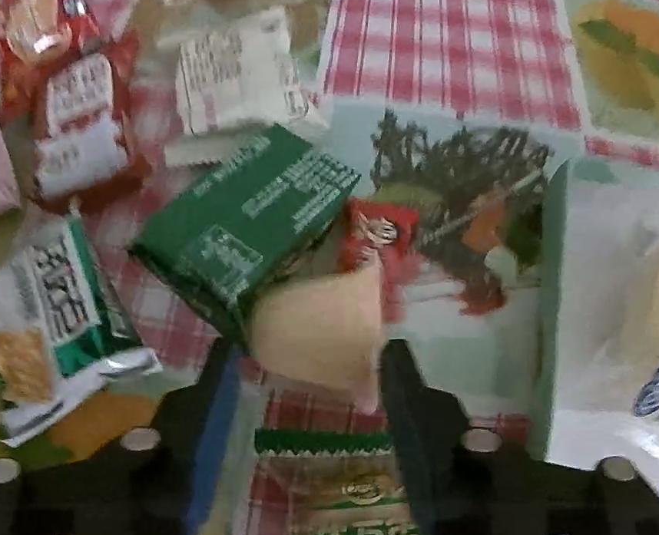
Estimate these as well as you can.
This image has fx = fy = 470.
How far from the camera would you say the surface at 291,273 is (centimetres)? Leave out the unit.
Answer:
15.4
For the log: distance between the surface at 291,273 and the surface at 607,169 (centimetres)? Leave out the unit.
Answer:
12.0
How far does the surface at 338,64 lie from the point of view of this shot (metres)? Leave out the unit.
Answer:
0.202
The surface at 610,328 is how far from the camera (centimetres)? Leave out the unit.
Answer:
13.1
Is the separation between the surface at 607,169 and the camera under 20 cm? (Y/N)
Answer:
Y
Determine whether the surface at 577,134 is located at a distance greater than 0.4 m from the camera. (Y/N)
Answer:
N
